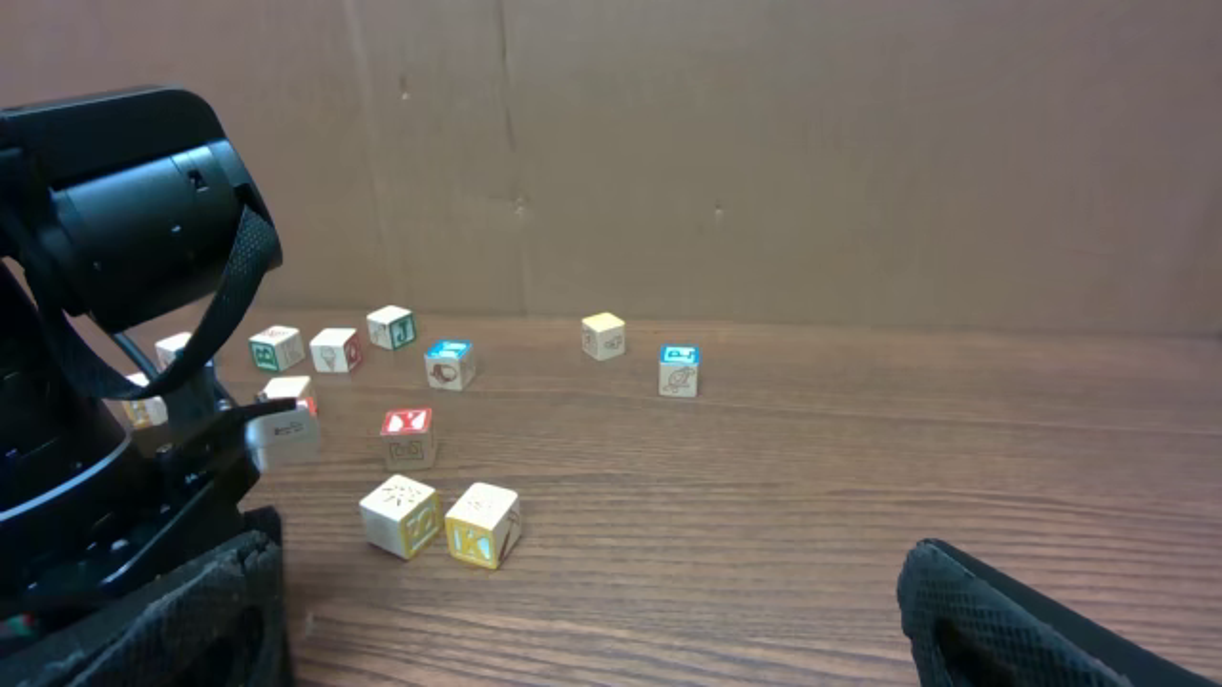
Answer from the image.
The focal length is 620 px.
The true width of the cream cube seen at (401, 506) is 4.3 cm.
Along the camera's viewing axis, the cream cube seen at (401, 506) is 33.5 cm out.
